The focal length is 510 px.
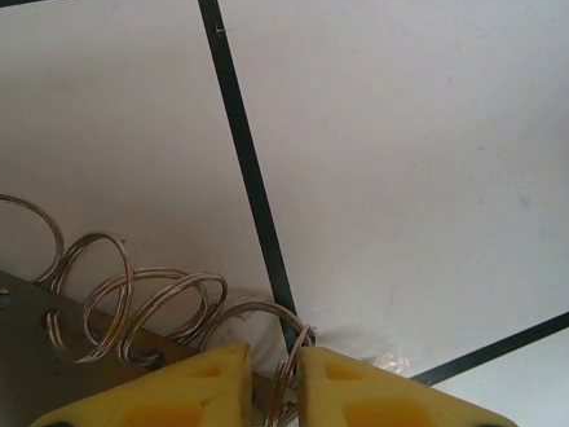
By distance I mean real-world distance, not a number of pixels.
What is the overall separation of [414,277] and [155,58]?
74 millimetres

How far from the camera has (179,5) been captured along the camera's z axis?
98 millimetres

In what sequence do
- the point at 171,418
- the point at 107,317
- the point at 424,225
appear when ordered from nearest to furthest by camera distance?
1. the point at 171,418
2. the point at 107,317
3. the point at 424,225

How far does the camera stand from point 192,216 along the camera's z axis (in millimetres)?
103

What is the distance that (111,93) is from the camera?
0.096 m

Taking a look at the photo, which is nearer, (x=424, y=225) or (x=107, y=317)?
(x=107, y=317)

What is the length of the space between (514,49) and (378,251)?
0.059 meters

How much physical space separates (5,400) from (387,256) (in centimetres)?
8.2

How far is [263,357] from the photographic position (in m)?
0.109

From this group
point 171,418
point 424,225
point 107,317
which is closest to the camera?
point 171,418

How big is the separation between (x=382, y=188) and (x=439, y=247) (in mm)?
20

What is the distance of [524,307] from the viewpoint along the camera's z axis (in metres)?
0.129

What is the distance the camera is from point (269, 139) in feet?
0.348

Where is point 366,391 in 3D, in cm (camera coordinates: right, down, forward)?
(1.2, 2.5, 7.5)

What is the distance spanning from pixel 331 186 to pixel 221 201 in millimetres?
24

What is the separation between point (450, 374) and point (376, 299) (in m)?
0.027

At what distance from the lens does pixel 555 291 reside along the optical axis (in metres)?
0.131

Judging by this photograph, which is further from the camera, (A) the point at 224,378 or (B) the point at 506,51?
(B) the point at 506,51

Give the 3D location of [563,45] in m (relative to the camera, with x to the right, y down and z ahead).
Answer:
(0.069, -0.042, 0.127)

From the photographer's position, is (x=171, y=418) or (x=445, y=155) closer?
(x=171, y=418)

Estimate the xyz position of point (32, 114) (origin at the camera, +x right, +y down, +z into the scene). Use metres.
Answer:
(-0.047, -0.018, 0.092)

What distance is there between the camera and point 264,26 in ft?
0.341

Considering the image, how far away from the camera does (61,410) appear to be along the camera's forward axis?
0.227ft
